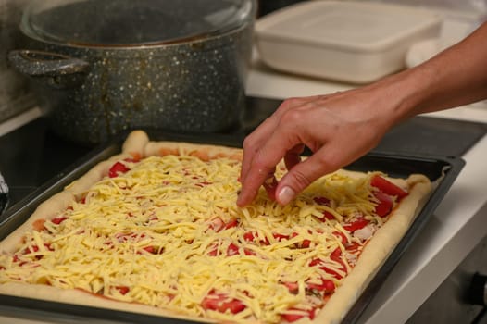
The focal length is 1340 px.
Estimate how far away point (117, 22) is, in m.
1.744
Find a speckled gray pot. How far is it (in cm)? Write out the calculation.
Position in the image: (142, 85)
Endpoints: (38, 91), (245, 78)
Apparent size = sqrt((245 - 38)^2 + (91 - 78)^2) = 207 px
Real size: about 26.4 cm
Distance = focal length * real size / apparent size = 1340 * 26.4 / 207 = 170.9 cm
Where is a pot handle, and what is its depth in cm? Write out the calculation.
Position in the image: (50, 67)
Endpoints: (7, 57), (85, 75)
Apparent size = sqrt((85 - 7)^2 + (75 - 57)^2) = 80 px
Real size: about 9.7 cm
Distance = focal length * real size / apparent size = 1340 * 9.7 / 80 = 162.5 cm
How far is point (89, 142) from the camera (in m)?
1.731
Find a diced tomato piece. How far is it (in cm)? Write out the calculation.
Position in the image: (222, 304)
Endpoints: (202, 301), (245, 306)
Apparent size = sqrt((245 - 202)^2 + (306 - 301)^2) = 43 px
Real size: about 4.1 cm
Distance = focal length * real size / apparent size = 1340 * 4.1 / 43 = 127.8 cm
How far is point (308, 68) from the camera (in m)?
1.984
